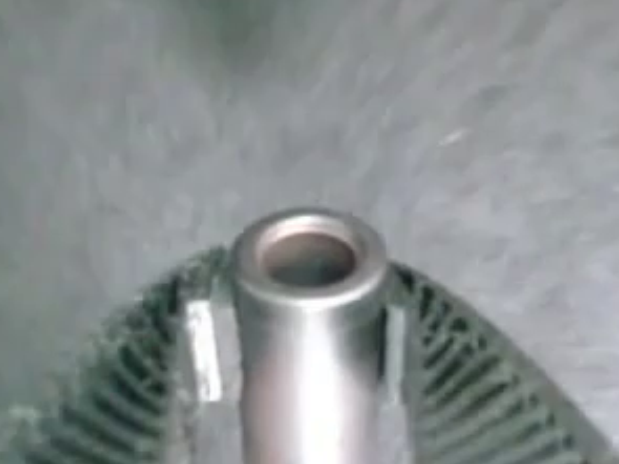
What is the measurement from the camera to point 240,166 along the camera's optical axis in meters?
0.175

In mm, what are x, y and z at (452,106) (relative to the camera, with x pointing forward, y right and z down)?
(168, 26, -23)

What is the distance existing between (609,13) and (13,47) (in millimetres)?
104

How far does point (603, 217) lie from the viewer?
0.177m

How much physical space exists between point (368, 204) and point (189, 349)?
69 millimetres

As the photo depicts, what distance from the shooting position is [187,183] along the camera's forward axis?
0.582ft

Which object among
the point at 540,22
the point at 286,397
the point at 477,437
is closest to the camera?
the point at 477,437

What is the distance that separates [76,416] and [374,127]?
3.41 inches

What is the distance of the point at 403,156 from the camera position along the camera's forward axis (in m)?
0.173

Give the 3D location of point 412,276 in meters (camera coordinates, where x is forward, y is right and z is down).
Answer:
(0.124, 0.013, 0.006)

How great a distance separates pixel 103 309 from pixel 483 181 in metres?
0.078

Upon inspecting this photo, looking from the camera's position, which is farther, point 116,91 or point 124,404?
point 116,91

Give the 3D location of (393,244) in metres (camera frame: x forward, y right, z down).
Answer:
(0.181, 0.016, 0.002)

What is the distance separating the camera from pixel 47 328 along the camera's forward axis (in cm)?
19.2

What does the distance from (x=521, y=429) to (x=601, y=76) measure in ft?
0.286

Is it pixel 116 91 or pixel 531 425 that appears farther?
pixel 116 91

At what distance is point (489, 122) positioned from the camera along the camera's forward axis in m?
0.169

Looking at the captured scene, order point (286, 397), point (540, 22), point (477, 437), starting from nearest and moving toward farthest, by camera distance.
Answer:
1. point (477, 437)
2. point (286, 397)
3. point (540, 22)

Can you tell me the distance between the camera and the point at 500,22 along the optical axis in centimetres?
16.1

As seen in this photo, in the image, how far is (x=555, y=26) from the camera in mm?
161

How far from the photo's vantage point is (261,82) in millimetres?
168

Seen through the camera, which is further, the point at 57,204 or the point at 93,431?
the point at 57,204

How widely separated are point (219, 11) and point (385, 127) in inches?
1.42
